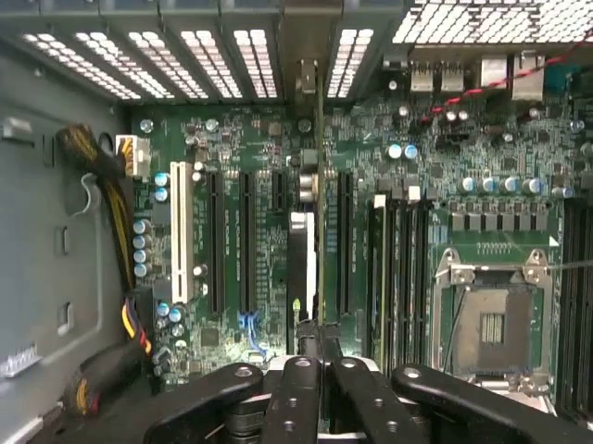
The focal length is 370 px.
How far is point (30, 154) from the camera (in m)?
0.156
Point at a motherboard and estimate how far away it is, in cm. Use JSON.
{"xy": [439, 238], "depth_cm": 23.2}
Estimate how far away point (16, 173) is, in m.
0.149
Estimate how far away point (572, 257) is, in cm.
22.8
